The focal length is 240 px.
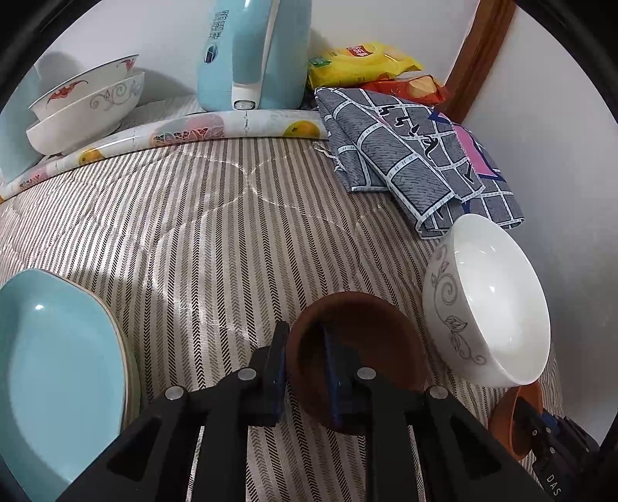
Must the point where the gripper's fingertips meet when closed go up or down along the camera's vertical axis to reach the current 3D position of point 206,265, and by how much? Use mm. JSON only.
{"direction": "up", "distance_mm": 35}

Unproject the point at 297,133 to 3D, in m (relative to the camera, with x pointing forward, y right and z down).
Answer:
(0.227, -0.008, -0.144)

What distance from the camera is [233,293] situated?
0.137 m

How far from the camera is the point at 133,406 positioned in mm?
69

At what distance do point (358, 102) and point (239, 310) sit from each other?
22.5 cm

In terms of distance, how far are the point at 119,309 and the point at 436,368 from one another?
214mm

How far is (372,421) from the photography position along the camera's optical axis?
0.055m

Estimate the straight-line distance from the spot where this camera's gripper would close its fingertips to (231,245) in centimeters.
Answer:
7.3

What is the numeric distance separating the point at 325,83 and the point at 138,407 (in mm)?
383

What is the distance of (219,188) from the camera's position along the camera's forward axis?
0.180 meters

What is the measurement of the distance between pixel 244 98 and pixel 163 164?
0.114 metres

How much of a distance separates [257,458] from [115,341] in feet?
0.296

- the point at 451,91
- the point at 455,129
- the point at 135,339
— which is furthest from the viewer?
the point at 451,91

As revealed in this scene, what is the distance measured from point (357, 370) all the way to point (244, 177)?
0.178 meters

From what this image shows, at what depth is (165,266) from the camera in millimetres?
136

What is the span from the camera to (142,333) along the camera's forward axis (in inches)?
4.37

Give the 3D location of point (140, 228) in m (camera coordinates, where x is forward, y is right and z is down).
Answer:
(0.147, -0.125, -0.029)

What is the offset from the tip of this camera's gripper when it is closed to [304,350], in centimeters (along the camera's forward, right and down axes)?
(-2.3, 0.0, 0.5)

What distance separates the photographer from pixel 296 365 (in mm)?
93

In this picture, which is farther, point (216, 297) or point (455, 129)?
point (455, 129)

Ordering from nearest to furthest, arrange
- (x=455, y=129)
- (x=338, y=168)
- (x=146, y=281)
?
(x=146, y=281) → (x=338, y=168) → (x=455, y=129)

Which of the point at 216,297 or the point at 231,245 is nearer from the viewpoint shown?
the point at 216,297

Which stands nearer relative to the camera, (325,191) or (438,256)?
(438,256)

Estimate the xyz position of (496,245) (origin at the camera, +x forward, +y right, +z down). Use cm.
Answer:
(14.4, 15.4, -1.7)

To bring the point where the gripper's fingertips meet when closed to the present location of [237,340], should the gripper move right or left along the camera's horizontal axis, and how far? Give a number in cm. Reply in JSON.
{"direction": "left", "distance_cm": 3.7}

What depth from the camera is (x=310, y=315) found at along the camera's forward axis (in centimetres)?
11.1

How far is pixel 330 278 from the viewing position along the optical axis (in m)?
0.155
